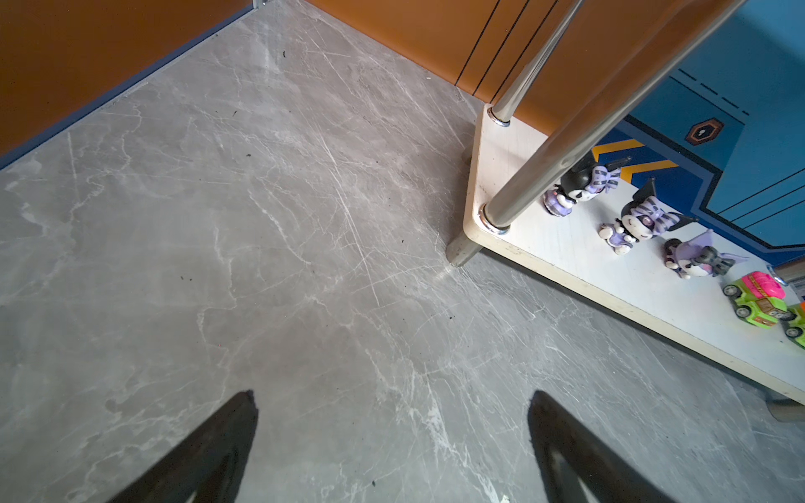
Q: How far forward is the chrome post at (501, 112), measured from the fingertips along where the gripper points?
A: It's 29.0 centimeters.
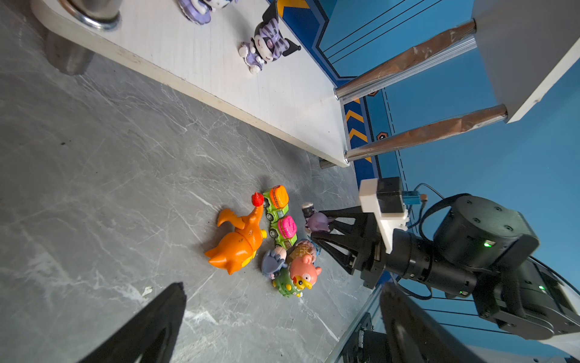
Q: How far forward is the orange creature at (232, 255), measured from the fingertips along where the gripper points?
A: It's 9.6 centimeters.
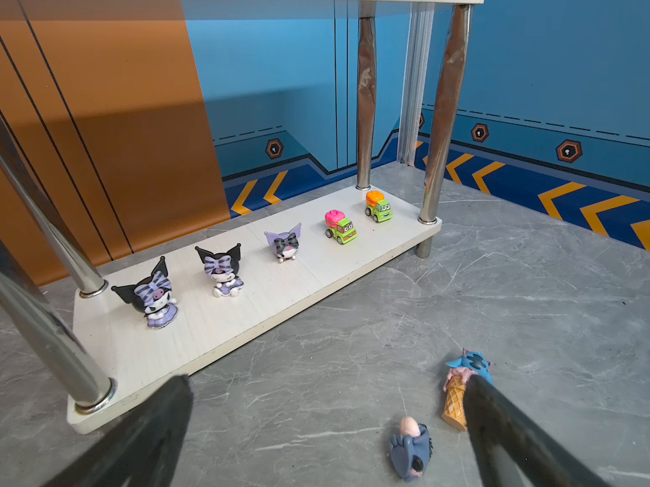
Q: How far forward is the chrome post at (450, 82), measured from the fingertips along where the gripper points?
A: It's 33.8 centimeters.
